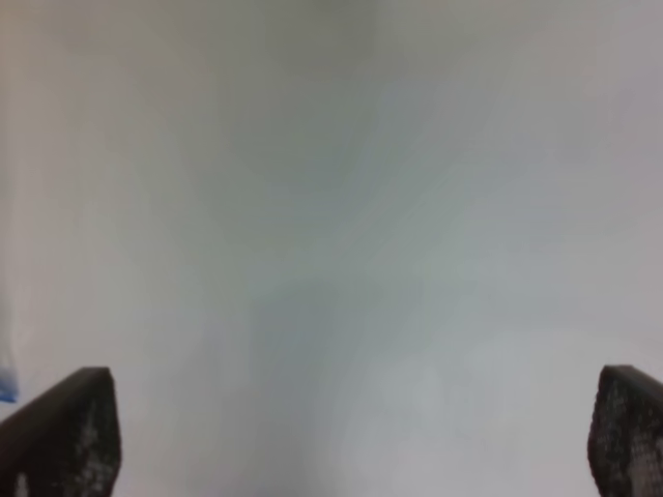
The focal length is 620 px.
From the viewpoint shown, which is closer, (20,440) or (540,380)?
(20,440)

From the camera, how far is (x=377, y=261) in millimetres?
266

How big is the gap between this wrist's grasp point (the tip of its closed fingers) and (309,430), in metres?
0.18

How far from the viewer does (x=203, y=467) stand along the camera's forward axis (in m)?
0.30

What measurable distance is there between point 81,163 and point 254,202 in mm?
76

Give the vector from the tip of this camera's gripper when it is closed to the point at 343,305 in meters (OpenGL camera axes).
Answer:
(0.001, 0.007, -0.153)

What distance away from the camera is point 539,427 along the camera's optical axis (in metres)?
0.28

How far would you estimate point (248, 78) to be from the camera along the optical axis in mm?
250

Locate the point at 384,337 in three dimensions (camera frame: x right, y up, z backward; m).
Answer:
(0.024, -0.037, -0.275)

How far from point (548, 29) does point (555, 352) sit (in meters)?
0.13

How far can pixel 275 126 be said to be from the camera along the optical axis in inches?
10.02

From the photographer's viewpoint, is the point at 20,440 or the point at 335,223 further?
the point at 335,223

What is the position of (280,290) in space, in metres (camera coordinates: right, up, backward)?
(-0.022, -0.016, -0.273)

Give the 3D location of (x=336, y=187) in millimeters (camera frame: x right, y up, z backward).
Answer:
(3, 27, -259)

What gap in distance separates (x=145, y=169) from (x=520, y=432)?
20.1 cm

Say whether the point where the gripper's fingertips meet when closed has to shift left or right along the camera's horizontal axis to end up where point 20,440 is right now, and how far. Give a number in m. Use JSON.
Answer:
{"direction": "left", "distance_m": 0.049}

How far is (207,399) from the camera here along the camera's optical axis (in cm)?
28.8

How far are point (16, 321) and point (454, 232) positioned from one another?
7.96 inches

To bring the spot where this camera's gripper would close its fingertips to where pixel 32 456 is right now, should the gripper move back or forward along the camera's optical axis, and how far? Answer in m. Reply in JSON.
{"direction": "back", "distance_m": 0.030}

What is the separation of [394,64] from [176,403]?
0.18m

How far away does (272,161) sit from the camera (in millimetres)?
258

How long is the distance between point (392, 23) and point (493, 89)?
0.05 meters

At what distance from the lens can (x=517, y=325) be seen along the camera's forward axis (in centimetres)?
27.0

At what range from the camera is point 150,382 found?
289mm

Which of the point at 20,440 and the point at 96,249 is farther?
the point at 96,249
